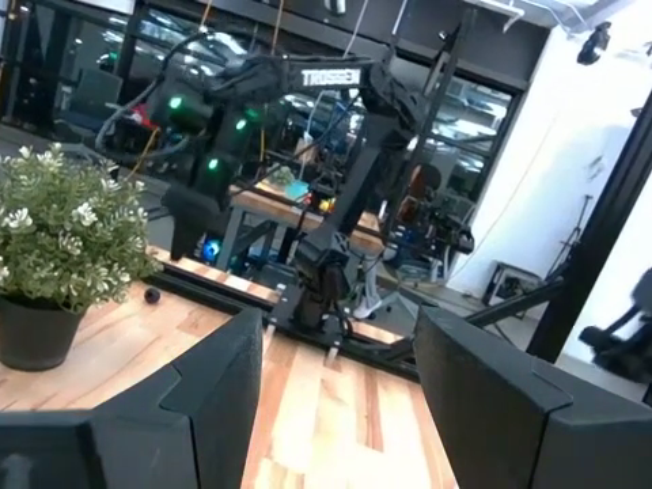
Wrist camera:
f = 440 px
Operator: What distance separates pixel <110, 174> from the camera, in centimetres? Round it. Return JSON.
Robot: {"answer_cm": 45}
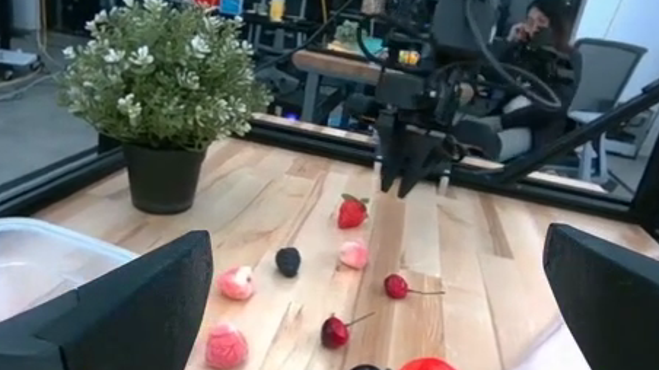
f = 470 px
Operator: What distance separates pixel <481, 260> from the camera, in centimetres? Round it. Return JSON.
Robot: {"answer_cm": 57}
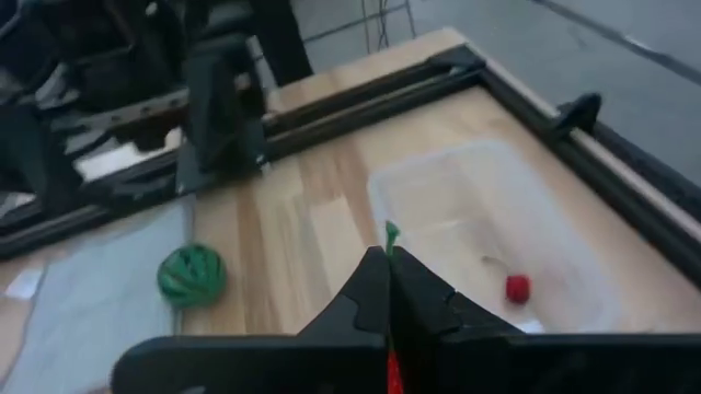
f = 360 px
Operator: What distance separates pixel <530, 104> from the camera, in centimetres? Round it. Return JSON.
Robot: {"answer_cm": 40}
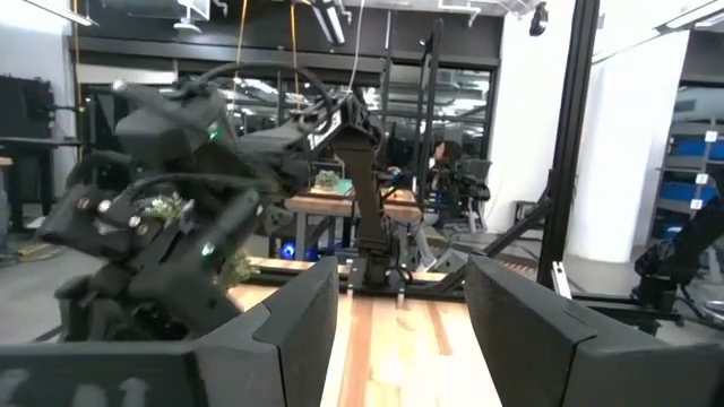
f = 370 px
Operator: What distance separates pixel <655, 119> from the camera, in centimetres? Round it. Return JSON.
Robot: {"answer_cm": 427}
